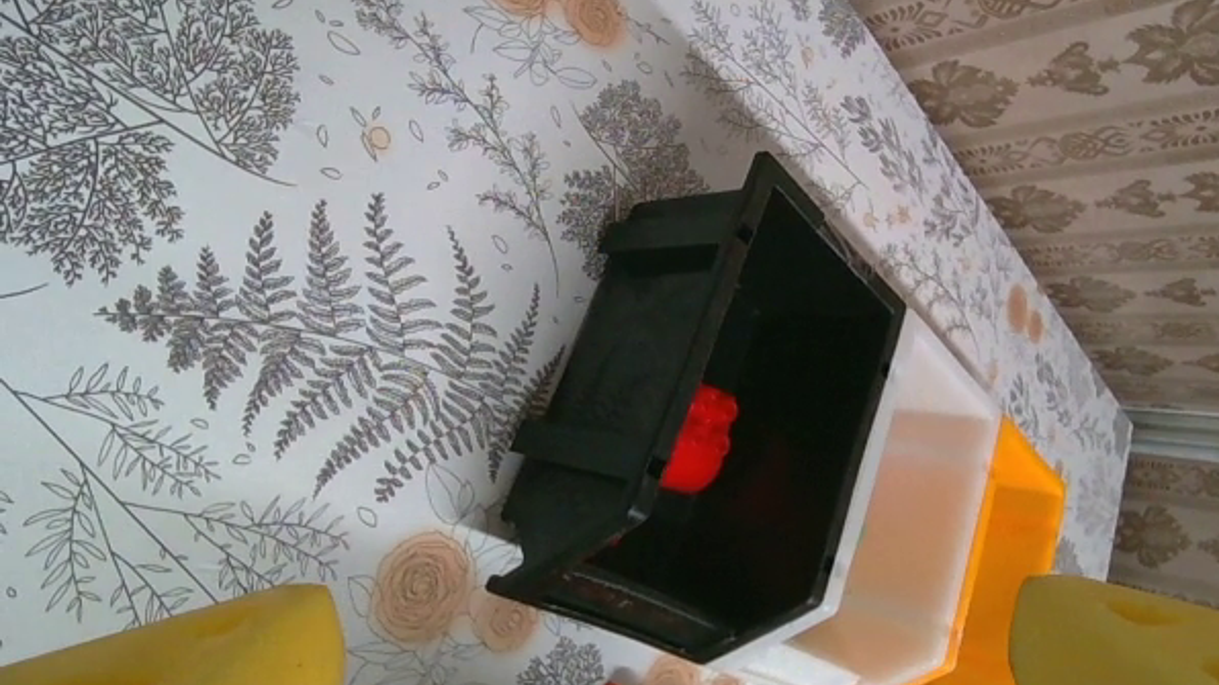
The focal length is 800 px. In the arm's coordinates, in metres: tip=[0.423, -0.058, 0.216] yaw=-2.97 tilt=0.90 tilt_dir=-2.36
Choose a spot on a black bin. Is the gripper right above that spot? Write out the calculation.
Black bin: pixel (810, 342)
Where the gripper would land: (192, 455)
Offset right in the image ≈ 0.252 m
Offset up in the image ≈ 0.028 m
Image right, in the arm's axes = (cos(yaw), sin(yaw)) = (cos(-2.97), sin(-2.97)) = (-0.985, -0.171)
Image up, in the arm's axes = (-sin(yaw), cos(yaw)) = (0.171, -0.985)
Move = offset right * image right + offset up * image up = 0.252 * (-0.985, -0.171) + 0.028 * (0.171, -0.985) = (-0.243, -0.071) m
Goal = tip + move = (0.423, -0.058) + (-0.243, -0.071) = (0.180, -0.129) m
Length of the move = sqrt((-0.243)^2 + (-0.071)^2) = 0.253 m
Lined up (within 0.02 m)? 0.253 >= 0.02, so no
